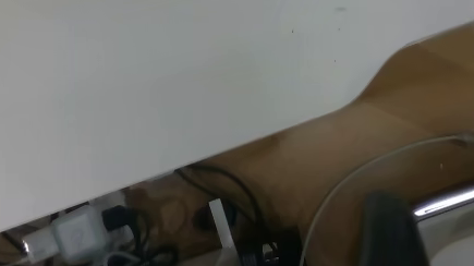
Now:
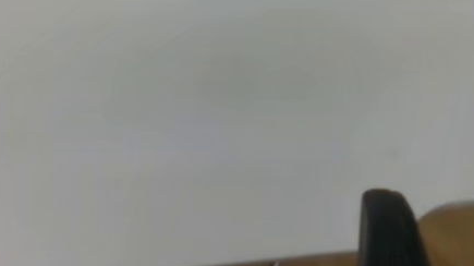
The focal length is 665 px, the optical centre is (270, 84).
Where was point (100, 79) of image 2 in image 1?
[4, 2]
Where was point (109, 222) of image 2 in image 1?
[65, 153]
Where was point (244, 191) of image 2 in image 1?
[195, 86]
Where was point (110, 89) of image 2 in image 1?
[19, 12]
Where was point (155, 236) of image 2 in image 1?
[116, 154]
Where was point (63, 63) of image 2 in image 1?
out of view
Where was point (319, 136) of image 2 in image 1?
[260, 8]
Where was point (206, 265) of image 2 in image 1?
on the gripper
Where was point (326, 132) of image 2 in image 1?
[265, 2]
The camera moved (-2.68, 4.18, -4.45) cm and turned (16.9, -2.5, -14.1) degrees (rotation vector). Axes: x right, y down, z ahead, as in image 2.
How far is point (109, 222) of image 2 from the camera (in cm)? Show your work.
In image 1: (65, 153)
Lens distortion: small
With the camera's turn undone = (65, 153) rotated by (-16.9, 2.5, 14.1) degrees = (48, 306)
Parallax in y = 306 − 222 = 84 px
Pixels from centre = 306 − 84 = 222 px
Depth = (focal length × move down − pixels from centre × move ahead) ÷ parallax = (665 × 4.18 − 222 × (-4.45)) ÷ 84 = (2779.7 − (-987.9)) ÷ 84 = 3767.6 ÷ 84 = 44.9 cm
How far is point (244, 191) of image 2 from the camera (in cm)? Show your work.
In image 1: (195, 86)
Lens distortion: small
With the camera's turn undone = (195, 86) rotated by (-16.9, 2.5, 14.1) degrees = (199, 270)
Parallax in y = 270 − 191 = 79 px
Pixels from centre = 270 − 84 = 186 px
Depth = (focal length × move down − pixels from centre × move ahead) ÷ parallax = (665 × 4.18 − 186 × (-4.45)) ÷ 79 = (2779.7 − (-827.7)) ÷ 79 = 3607.4 ÷ 79 = 45.7 cm
